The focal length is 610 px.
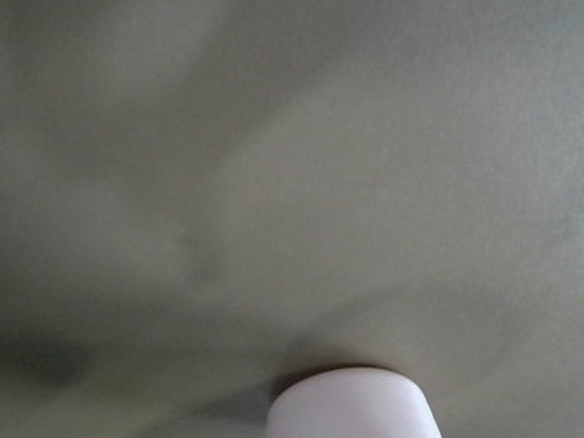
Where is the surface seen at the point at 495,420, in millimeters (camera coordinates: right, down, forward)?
(89, 87, 267)

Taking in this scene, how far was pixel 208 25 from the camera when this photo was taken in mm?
107

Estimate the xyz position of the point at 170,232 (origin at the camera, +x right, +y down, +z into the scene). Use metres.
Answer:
(-0.029, 0.003, 0.149)

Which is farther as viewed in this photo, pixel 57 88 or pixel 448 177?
pixel 448 177

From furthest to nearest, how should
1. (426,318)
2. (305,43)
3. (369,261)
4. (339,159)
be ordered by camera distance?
(426,318)
(369,261)
(339,159)
(305,43)

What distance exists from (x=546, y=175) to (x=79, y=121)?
10.6 cm

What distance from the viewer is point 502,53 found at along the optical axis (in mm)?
117

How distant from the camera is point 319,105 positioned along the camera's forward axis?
123mm

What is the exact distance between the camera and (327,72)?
0.117 meters

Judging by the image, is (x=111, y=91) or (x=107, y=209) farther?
(x=107, y=209)

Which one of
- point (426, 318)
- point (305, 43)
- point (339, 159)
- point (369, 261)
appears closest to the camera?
point (305, 43)

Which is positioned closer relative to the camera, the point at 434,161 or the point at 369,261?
the point at 434,161

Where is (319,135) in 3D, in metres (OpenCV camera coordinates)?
(0.006, -0.018, 0.129)

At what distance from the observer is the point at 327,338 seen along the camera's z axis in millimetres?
197

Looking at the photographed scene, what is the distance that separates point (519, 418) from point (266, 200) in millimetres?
188

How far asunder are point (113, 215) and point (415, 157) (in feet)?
0.230

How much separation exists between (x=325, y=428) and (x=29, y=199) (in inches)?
4.39

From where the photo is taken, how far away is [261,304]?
0.178 metres

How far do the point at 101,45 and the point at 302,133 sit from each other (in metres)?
0.043

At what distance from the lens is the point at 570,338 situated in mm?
215

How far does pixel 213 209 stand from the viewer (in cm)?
14.4

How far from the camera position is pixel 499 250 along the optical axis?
0.169 meters

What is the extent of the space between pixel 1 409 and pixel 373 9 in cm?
18.3
